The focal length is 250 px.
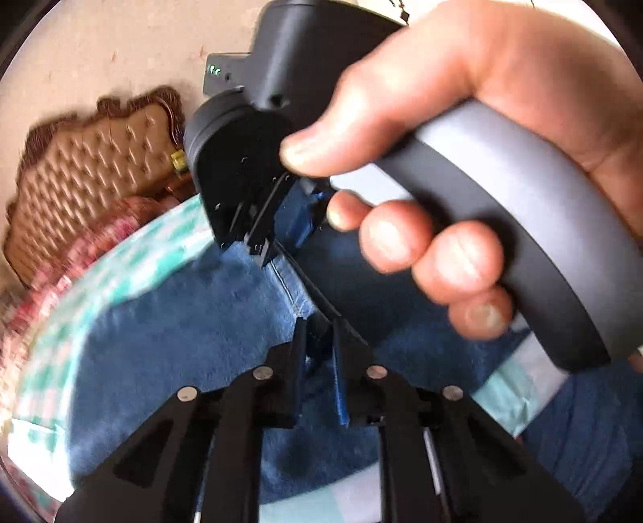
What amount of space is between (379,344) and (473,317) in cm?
7.9

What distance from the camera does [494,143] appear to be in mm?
44

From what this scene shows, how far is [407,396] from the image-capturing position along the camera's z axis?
0.07m

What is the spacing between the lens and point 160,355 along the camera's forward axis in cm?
16.3

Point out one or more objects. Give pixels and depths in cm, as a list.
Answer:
- checked cloth [133,265]: 36.0 cm
- pants [181,342]: 16.9 cm

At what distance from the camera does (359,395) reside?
0.237ft

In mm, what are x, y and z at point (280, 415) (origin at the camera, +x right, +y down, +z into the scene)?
(-12, 46, 65)

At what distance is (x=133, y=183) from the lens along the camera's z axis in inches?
44.43

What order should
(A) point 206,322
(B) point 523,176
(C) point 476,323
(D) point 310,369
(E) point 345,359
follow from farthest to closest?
1. (A) point 206,322
2. (D) point 310,369
3. (E) point 345,359
4. (C) point 476,323
5. (B) point 523,176

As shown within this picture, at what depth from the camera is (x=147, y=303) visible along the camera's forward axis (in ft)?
0.72

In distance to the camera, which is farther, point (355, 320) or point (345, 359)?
point (355, 320)

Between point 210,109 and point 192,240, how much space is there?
0.977ft

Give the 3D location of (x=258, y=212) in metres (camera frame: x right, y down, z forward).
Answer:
(-0.039, -0.033, 0.150)

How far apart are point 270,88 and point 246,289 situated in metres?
0.16

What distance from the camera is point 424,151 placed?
6.2cm

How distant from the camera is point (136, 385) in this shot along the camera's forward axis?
0.475 feet

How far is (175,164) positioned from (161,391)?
4.486 feet

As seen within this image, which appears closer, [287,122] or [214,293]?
[287,122]
